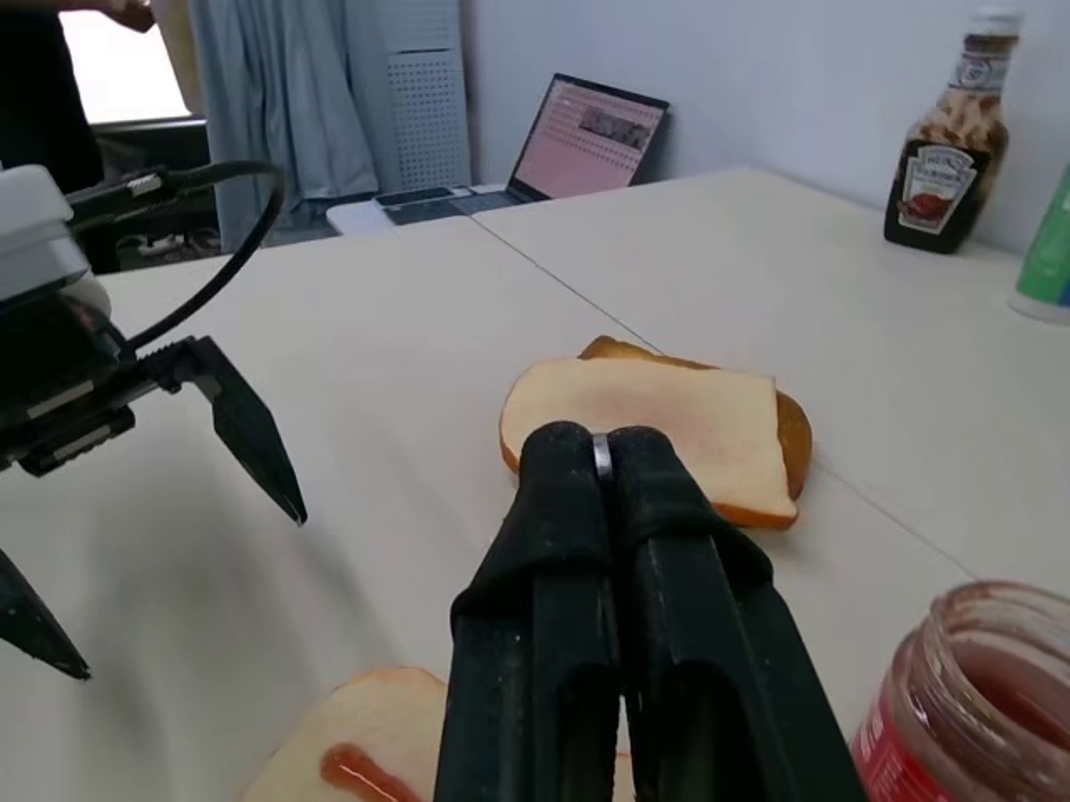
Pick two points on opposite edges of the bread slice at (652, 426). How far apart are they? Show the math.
True span ≈ 14.9 cm
Edge pixels: (513, 392), (808, 464)
Span in pixels = √((808 − 513)² + (464 − 392)²) = 304 px
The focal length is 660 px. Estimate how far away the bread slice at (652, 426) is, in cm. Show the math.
Distance from the camera = focal length × true span / span in pixels = 660 × 14.9 / 304 = 32.3 cm
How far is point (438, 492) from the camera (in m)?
0.318
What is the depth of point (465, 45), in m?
1.396
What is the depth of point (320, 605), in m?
0.261
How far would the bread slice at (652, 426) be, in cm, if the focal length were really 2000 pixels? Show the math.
Distance from the camera = focal length × true span / span in pixels = 2000 × 14.9 / 304 = 98.0 cm
